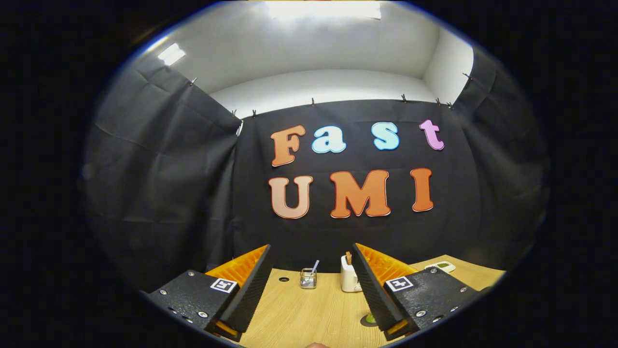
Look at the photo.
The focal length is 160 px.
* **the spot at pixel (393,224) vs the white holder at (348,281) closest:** white holder at (348,281)
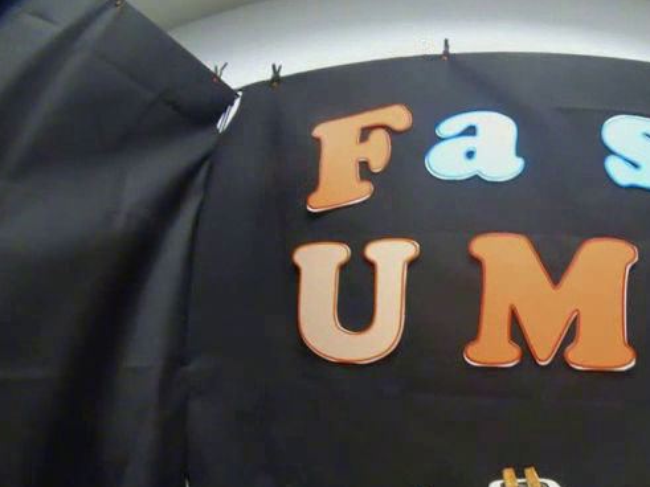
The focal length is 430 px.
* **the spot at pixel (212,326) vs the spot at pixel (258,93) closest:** spot at pixel (212,326)
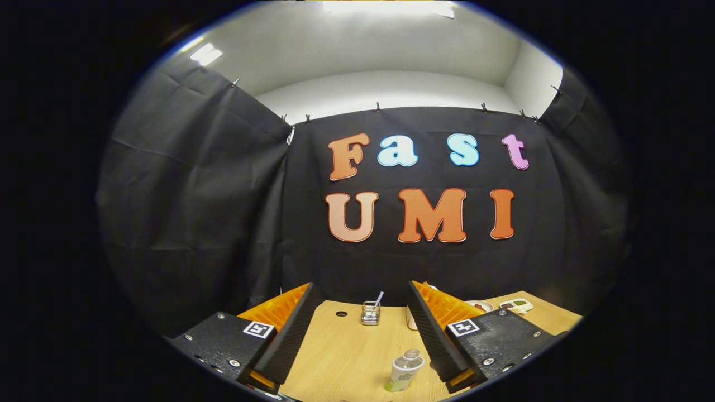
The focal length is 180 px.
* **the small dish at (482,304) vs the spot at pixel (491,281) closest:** small dish at (482,304)
